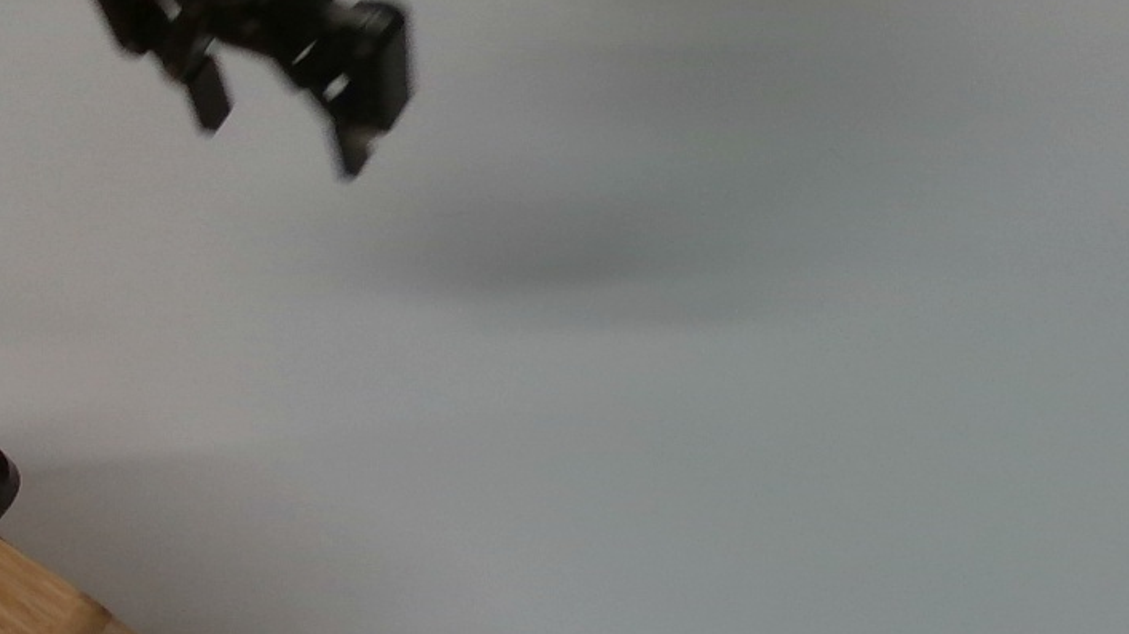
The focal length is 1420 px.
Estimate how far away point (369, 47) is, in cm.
58.6
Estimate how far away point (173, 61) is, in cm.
64.1
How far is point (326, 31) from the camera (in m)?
0.627
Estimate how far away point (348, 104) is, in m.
0.631
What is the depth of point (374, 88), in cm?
61.0
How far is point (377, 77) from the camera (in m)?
0.602
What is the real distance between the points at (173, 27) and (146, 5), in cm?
4.6
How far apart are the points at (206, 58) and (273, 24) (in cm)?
8.1
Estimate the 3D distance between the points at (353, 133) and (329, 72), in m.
0.036
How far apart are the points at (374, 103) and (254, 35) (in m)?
0.055
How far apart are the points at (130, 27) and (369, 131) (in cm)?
11.1
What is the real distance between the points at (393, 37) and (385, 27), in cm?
1.0
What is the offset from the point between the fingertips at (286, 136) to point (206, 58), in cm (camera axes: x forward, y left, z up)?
-2.6, 2.9, 3.1
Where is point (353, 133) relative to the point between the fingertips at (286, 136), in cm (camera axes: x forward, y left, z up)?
-3.2, -4.1, -0.5
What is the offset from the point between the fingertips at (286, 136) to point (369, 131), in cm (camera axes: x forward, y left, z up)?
-2.6, -4.7, -0.3
